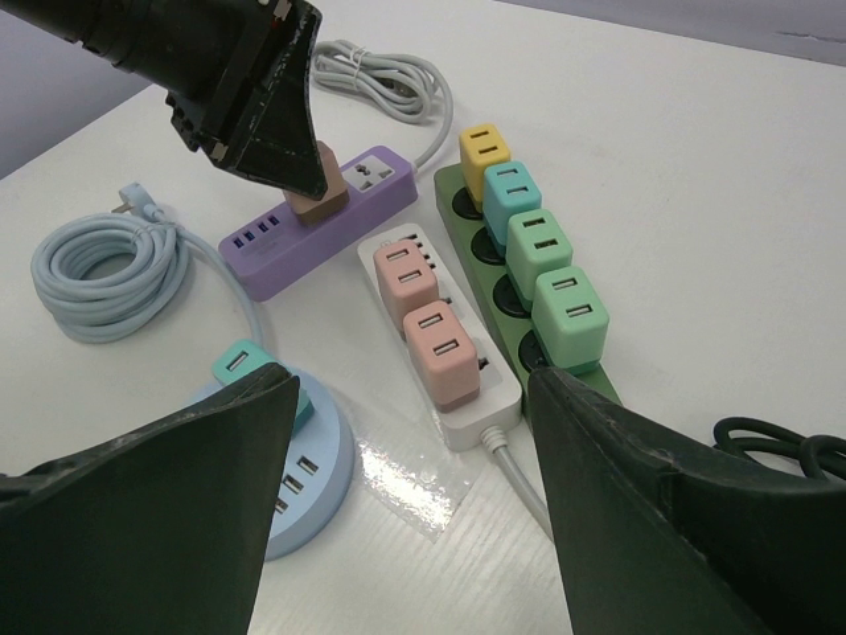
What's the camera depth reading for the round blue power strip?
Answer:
Looks like 28cm.
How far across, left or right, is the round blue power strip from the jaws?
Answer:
That's 5cm to the left.
